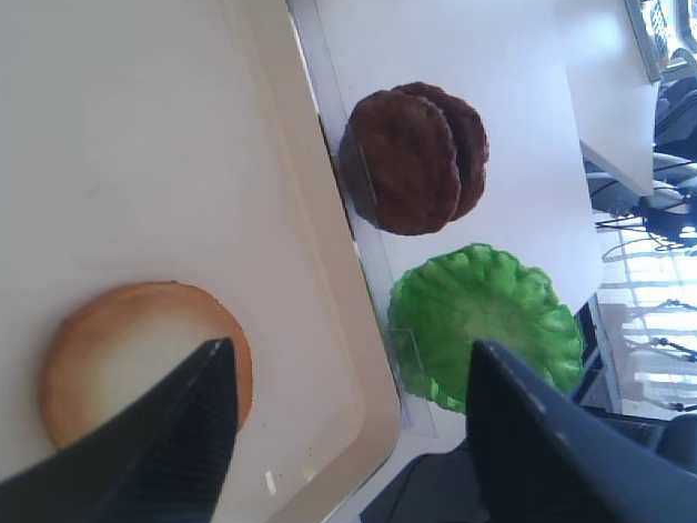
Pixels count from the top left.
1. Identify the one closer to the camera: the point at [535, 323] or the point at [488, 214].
the point at [535, 323]
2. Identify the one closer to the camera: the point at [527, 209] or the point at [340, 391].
the point at [340, 391]
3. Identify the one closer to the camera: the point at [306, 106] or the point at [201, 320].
the point at [201, 320]
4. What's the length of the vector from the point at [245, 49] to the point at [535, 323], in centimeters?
around 23cm
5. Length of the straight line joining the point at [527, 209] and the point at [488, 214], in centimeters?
around 8cm
